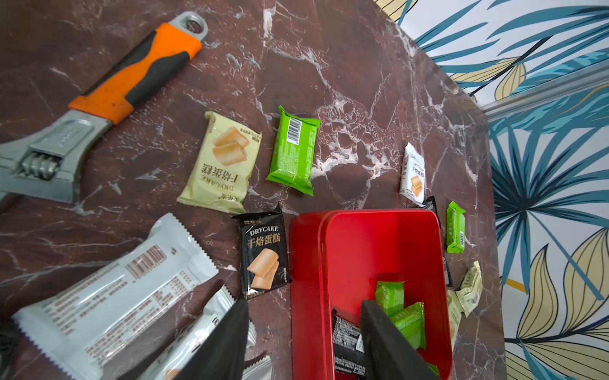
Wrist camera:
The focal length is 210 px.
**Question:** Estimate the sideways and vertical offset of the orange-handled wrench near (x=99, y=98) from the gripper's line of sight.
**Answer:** 13.6 centimeters left and 7.4 centimeters up in the tool frame.

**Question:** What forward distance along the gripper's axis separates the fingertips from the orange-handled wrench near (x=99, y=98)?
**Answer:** Approximately 9.0 centimeters.

